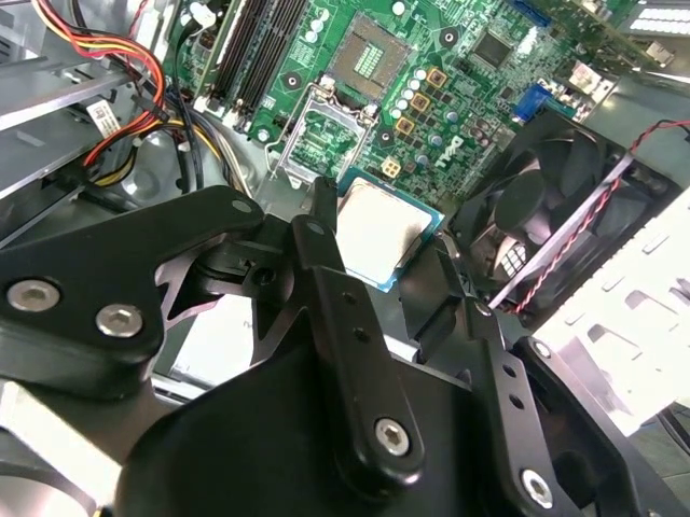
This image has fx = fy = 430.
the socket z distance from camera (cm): 27.9
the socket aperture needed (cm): 4.3
